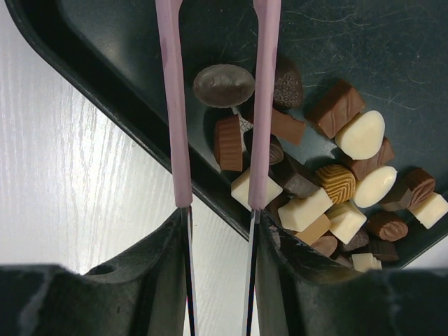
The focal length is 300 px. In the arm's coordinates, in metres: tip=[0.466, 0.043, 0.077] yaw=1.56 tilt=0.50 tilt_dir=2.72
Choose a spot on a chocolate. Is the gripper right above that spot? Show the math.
Chocolate: pixel (341, 104)
Spot straight below the gripper: (202, 161)
Gap right in the picture ≈ 0.090 m
Gap up in the picture ≈ 0.036 m
Picture right, in the arm's axes = (cos(yaw), sin(yaw)) = (cos(1.56), sin(1.56)) = (0.011, 1.000)
Picture up, in the arm's axes = (-sin(yaw), cos(yaw)) = (-1.000, 0.011)
Move = gap right × picture right + gap up × picture up = 0.090 × (0.011, 1.000) + 0.036 × (-1.000, 0.011) = (-0.035, 0.090) m
New position = tip + move = (0.466, 0.043) + (-0.035, 0.090) = (0.431, 0.133) m
Distance to move = √((-0.035)² + 0.090²) = 0.097 m
Lined up (within 0.02 m)? 0.097 ≥ 0.02, so no
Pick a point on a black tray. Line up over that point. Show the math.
Black tray: pixel (413, 50)
Spot straight below the gripper: (202, 161)
Gap right in the picture ≈ 0.148 m
Gap up in the picture ≈ 0.068 m
Picture right, in the arm's axes = (cos(yaw), sin(yaw)) = (cos(1.56), sin(1.56)) = (0.011, 1.000)
Picture up, in the arm's axes = (-sin(yaw), cos(yaw)) = (-1.000, 0.011)
Move = gap right × picture right + gap up × picture up = 0.148 × (0.011, 1.000) + 0.068 × (-1.000, 0.011) = (-0.066, 0.149) m
New position = tip + move = (0.466, 0.043) + (-0.066, 0.149) = (0.400, 0.192) m
Distance to move = √((-0.066)² + 0.149²) = 0.163 m
Lined up already (within 0.02 m)? 0.163 ≥ 0.02, so no
